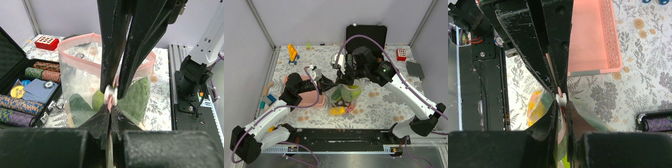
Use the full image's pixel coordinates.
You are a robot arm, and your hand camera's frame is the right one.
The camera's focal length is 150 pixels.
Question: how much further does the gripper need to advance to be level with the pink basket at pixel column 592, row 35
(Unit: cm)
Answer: Around 37 cm forward.

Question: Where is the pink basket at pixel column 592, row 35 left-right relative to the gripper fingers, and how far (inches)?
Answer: It's 4 in to the right.

